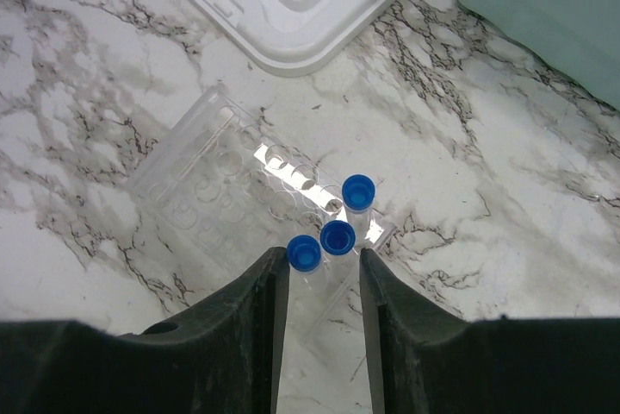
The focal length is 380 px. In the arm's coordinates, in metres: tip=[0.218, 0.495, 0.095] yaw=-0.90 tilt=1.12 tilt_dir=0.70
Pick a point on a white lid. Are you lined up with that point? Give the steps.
White lid: at (292, 34)
Going straight down, the gripper lands at: (323, 256)
Error right in the image ≈ -0.026 m
Error up in the image ≈ 0.148 m
Image right, in the arm's axes = (cos(yaw), sin(yaw)) = (cos(-0.90), sin(-0.90)) = (0.622, -0.783)
Image up, in the arm's axes = (-sin(yaw), cos(yaw)) = (0.783, 0.622)
Move = error right × image right + error up × image up = -0.026 × (0.622, -0.783) + 0.148 × (0.783, 0.622) = (0.100, 0.112) m
Goal = tip + move = (0.218, 0.495) + (0.100, 0.112) = (0.318, 0.607) m
Distance to move = √(0.100² + 0.112²) = 0.150 m
Lined up (within 0.02 m)? 0.150 ≥ 0.02, so no
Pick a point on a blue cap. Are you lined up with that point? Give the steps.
Blue cap: at (357, 189)
Going straight down, the gripper lands at: (323, 256)
Error right in the image ≈ 0.014 m
Error up in the image ≈ 0.024 m
Image right, in the arm's axes = (cos(yaw), sin(yaw)) = (cos(-0.90), sin(-0.90)) = (0.622, -0.783)
Image up, in the arm's axes = (-sin(yaw), cos(yaw)) = (0.783, 0.622)
Move = error right × image right + error up × image up = 0.014 × (0.622, -0.783) + 0.024 × (0.783, 0.622) = (0.028, 0.004) m
Goal = tip + move = (0.218, 0.495) + (0.028, 0.004) = (0.246, 0.499) m
Distance to move = √(0.028² + 0.004²) = 0.028 m
Lined up (within 0.02 m)? 0.028 ≥ 0.02, so no
